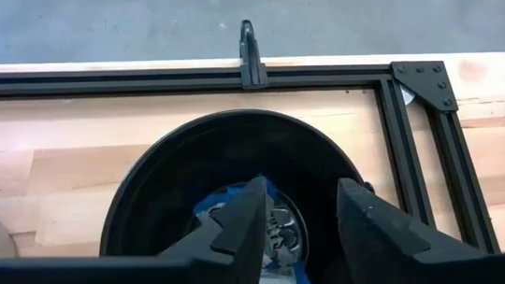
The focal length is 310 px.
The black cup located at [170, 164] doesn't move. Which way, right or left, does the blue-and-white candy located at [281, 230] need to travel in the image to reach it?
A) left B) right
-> A) left
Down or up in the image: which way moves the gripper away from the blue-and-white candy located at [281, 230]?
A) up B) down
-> A) up
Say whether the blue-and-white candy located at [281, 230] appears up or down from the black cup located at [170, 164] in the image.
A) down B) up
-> A) down
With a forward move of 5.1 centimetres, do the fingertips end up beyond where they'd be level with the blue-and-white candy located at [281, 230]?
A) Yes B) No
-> B) No
